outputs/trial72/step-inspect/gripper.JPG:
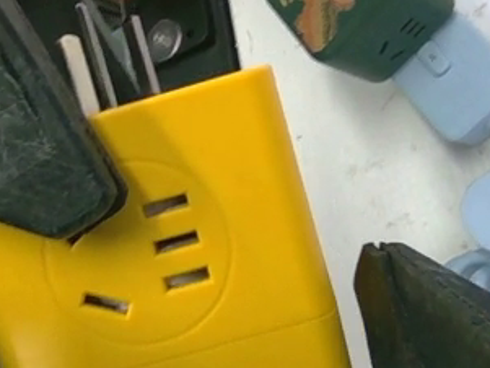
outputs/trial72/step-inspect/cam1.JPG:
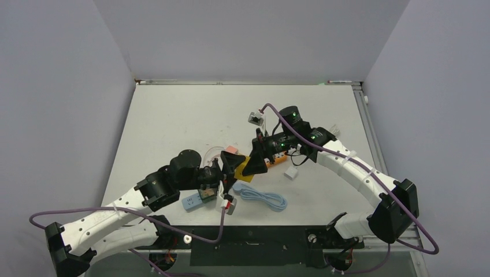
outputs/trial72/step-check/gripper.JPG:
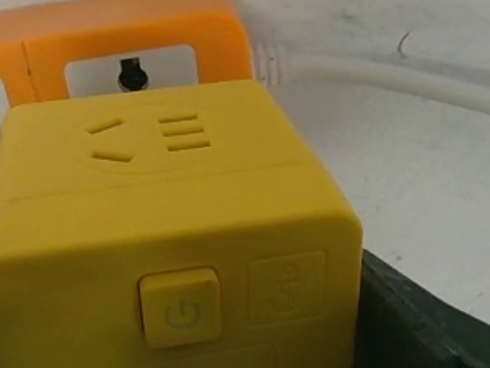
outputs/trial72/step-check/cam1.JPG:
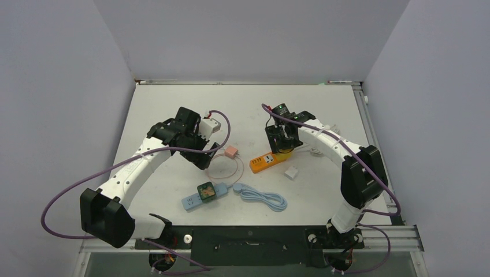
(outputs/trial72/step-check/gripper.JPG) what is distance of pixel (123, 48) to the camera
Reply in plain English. The estimated depth of pixel (123, 48) from the camera is 17.5 cm.
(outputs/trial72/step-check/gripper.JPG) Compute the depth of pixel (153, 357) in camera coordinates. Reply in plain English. Measured from the camera, pixel (153, 357) is 10.9 cm away.
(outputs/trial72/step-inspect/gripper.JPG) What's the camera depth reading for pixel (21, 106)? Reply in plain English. Pixel (21, 106) is at a depth of 10.5 cm.
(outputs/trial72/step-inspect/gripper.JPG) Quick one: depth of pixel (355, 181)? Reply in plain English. The depth of pixel (355, 181) is 39.0 cm.
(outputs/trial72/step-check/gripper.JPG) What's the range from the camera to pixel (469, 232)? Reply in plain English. Pixel (469, 232) appears at a camera distance of 25.6 cm.
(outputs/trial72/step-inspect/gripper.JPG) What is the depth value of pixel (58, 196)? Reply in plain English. The camera sees pixel (58, 196) at a depth of 10.4 cm.
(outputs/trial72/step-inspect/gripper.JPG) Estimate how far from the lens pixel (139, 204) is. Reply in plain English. Along the camera's viewing axis, pixel (139, 204) is 11.5 cm out.
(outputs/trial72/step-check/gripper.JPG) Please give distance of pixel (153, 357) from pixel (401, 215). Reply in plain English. Pixel (153, 357) and pixel (401, 215) sit about 15.6 cm from each other.
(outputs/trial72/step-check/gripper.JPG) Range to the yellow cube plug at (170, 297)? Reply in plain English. Seen from the camera, the yellow cube plug at (170, 297) lies at a depth of 10.3 cm.
